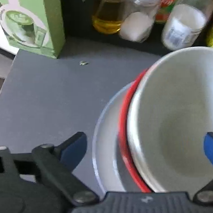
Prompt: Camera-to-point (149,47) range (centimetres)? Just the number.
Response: 32.0

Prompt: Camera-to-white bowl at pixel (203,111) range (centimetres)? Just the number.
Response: 20.7

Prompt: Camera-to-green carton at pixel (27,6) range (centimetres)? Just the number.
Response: 22.2

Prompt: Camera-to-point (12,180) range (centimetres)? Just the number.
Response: 7.0

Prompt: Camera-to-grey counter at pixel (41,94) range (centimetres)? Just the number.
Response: 30.0

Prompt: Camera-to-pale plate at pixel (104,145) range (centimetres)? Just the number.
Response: 23.7

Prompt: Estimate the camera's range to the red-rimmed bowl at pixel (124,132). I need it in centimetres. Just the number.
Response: 16.2

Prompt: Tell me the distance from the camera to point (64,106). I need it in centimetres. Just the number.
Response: 29.6

